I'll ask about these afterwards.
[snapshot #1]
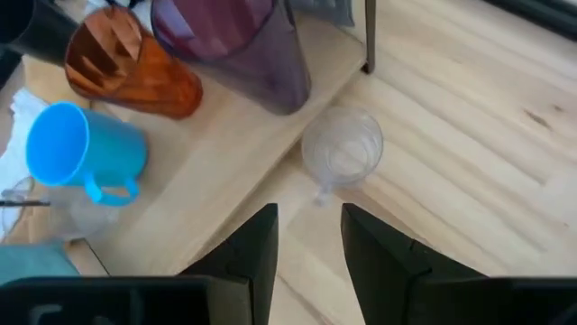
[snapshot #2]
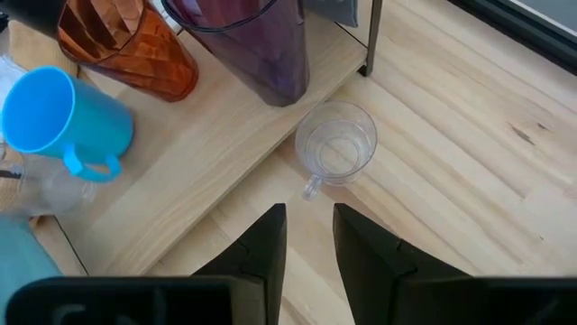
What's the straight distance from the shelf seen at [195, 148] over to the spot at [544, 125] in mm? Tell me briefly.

Estimated: 385 millimeters.

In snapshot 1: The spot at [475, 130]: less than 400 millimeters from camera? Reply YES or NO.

YES

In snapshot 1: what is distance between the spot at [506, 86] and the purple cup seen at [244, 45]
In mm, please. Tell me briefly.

~296 millimeters

